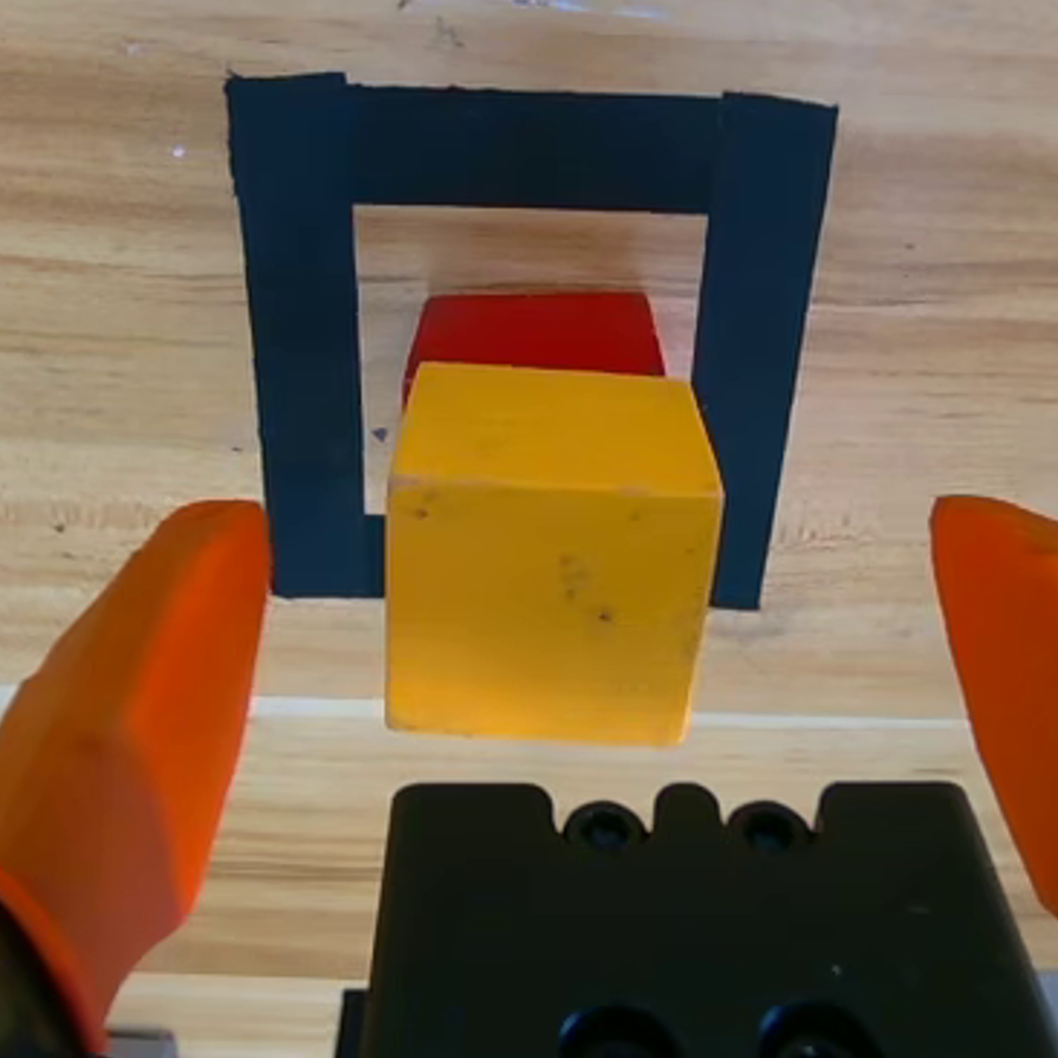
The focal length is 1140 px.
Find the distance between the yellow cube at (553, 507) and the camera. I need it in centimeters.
13.5 cm.
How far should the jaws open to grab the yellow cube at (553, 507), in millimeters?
Approximately 40 mm.
